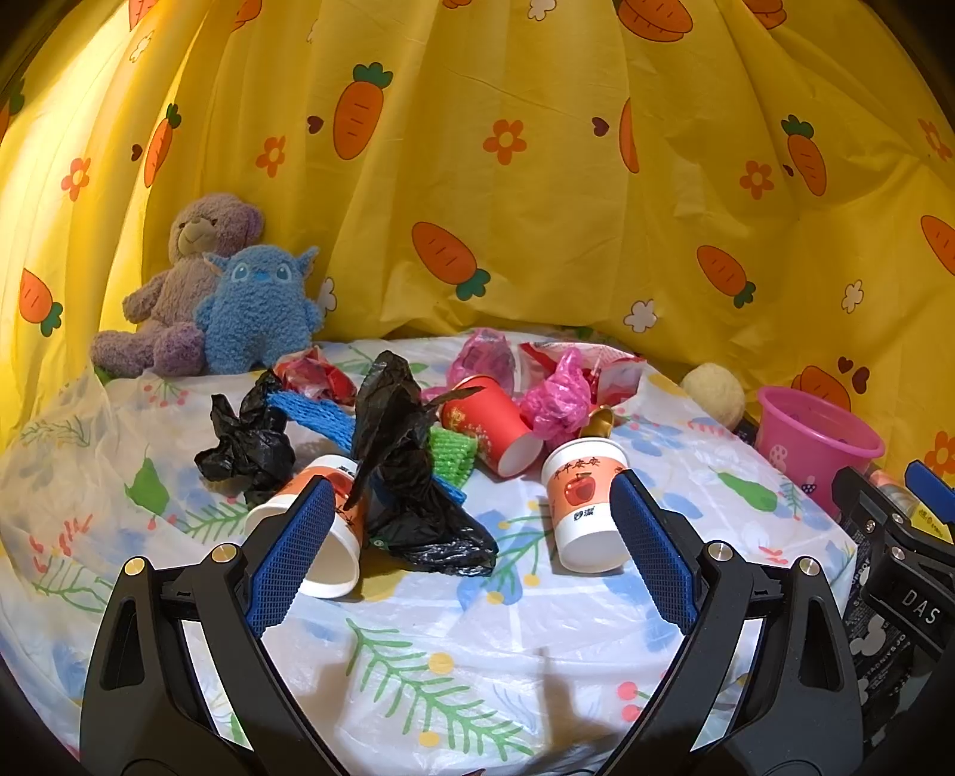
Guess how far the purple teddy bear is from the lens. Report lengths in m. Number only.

0.47

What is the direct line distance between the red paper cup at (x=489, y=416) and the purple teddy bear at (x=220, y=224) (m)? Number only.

0.56

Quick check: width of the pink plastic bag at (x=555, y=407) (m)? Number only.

0.06

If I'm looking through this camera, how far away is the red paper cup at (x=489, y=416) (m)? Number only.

0.31

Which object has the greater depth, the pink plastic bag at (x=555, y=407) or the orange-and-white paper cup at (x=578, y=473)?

pink plastic bag

